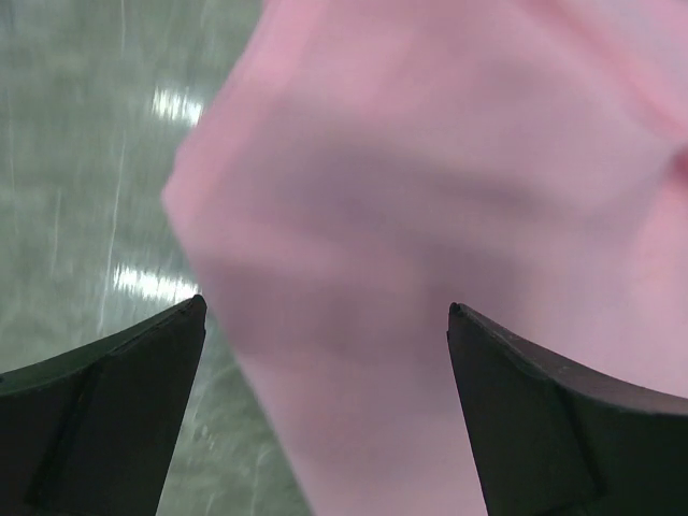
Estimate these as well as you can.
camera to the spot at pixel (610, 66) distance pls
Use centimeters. ~19.2 centimeters
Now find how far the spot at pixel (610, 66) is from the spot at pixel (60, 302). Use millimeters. ~271 millimeters
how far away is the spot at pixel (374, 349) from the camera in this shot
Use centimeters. ~20.8 centimeters
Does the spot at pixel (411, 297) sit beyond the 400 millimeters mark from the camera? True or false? false
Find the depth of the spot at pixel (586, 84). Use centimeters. ~19.2 centimeters
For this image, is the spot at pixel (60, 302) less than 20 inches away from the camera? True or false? true
